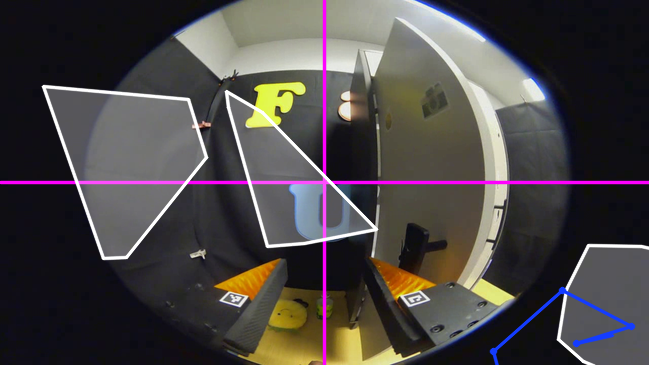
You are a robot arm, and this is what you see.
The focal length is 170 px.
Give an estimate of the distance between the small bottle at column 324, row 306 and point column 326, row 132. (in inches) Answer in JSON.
{"result_in": 31.3}
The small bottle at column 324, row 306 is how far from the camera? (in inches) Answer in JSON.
{"result_in": 16.6}
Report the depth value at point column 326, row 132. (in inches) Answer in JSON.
{"result_in": 26.7}
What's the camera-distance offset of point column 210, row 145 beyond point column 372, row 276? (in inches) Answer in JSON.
{"result_in": 21.3}
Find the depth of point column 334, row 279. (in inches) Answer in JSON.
{"result_in": 25.8}
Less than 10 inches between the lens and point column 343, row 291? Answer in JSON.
{"result": false}
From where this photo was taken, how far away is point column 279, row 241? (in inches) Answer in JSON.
{"result_in": 25.9}
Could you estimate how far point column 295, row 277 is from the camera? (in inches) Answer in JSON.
{"result_in": 25.8}
